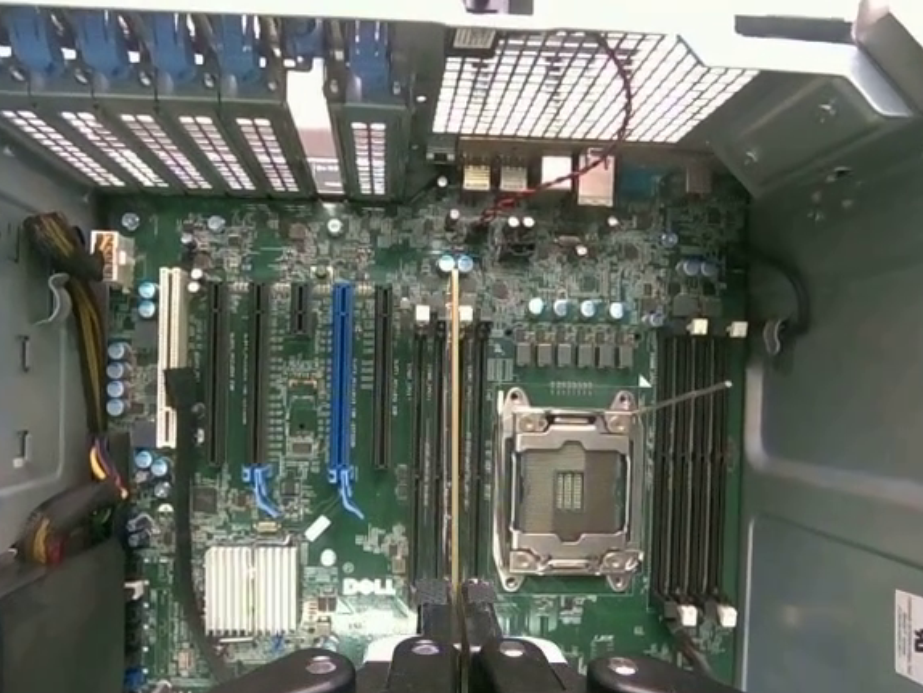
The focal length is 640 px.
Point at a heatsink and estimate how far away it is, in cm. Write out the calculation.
Pixel: (250, 579)
Endpoints: (205, 591), (296, 591)
Size in pixels = 296 − 205 = 91 px
Real size ≈ 4.4 cm
Depth = focal length × real size / size in pixels = 640 × 4.4 / 91 = 30.9 cm
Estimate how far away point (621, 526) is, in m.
0.322
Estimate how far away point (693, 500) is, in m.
0.323
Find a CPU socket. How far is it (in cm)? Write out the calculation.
Pixel: (568, 465)
Endpoints: (568, 409), (568, 574)
Size in pixels = 574 − 409 = 165 px
Real size ≈ 8.3 cm
Depth = focal length × real size / size in pixels = 640 × 8.3 / 165 = 32.2 cm
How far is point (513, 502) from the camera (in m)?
0.317
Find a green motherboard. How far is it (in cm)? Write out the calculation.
Pixel: (317, 304)
Endpoints: (139, 450), (741, 414)
Size in pixels = √((741 − 139)² + (450 − 414)²) = 603 px
Real size ≈ 30.5 cm
Depth = focal length × real size / size in pixels = 640 × 30.5 / 603 = 32.4 cm
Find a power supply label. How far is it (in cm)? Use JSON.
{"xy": [914, 611], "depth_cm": 22.2}
